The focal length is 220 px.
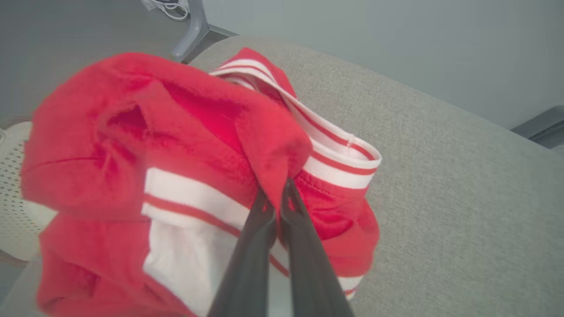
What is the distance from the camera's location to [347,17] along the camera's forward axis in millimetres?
458

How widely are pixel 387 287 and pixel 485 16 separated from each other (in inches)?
18.99

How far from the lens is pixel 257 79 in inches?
5.10

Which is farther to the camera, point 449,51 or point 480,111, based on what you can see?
point 480,111

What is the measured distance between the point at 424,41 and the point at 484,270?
1.464 feet

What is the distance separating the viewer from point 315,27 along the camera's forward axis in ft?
1.667

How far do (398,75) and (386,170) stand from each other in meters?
0.438

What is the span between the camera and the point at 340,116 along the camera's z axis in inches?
8.52

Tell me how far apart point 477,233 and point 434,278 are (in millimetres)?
58

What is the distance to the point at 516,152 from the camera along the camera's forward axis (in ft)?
0.698

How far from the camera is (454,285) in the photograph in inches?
6.17

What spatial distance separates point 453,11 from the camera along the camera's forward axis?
1.205 ft

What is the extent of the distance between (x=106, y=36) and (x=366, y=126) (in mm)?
1055

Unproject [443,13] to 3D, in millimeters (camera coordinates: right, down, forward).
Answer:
(300, -258, 377)

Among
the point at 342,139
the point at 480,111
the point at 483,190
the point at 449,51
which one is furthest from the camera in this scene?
the point at 480,111

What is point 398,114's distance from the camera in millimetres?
224

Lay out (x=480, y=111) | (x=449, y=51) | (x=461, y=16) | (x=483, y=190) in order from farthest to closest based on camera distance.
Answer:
(x=480, y=111) → (x=449, y=51) → (x=461, y=16) → (x=483, y=190)

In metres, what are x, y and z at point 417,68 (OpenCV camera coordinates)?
(0.320, -0.199, 0.490)

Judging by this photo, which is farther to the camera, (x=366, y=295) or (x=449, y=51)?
(x=449, y=51)

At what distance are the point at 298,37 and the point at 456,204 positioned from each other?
51.4cm

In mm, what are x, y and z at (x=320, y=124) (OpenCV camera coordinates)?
(24, -18, 132)

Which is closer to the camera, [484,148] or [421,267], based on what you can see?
[421,267]

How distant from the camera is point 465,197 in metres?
0.187
